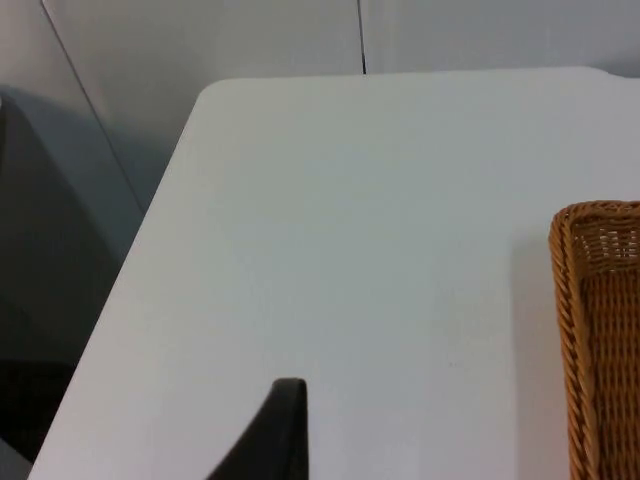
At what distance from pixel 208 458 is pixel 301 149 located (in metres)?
0.362

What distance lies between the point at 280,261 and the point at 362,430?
7.39 inches

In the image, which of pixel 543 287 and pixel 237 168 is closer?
pixel 543 287

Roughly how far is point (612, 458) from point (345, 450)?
0.182 meters

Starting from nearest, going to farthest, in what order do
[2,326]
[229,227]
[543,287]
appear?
[543,287] < [229,227] < [2,326]

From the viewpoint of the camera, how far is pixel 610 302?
0.493m

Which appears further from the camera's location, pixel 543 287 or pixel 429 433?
pixel 543 287

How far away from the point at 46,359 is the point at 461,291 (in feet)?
3.822

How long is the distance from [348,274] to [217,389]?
0.155 meters

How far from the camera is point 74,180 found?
0.989m

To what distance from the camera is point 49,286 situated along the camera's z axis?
120.0 cm

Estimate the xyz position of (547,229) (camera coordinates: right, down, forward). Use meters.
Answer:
(0.206, -0.020, 0.570)

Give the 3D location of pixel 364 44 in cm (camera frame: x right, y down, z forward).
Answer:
(4.9, -25.1, 74.8)

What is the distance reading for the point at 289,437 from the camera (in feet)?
0.415

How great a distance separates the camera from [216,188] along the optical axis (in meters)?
0.664

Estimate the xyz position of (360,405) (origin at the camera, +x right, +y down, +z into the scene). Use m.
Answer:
(0.028, 0.119, 0.472)

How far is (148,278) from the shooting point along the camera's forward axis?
1.921 feet

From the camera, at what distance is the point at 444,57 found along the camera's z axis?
74.9 centimetres

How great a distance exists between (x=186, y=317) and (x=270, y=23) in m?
0.389

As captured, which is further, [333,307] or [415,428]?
[333,307]

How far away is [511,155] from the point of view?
64.5 centimetres

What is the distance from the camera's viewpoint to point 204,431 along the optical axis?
1.550 ft

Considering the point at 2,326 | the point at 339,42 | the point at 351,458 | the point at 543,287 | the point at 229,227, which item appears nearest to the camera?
the point at 351,458
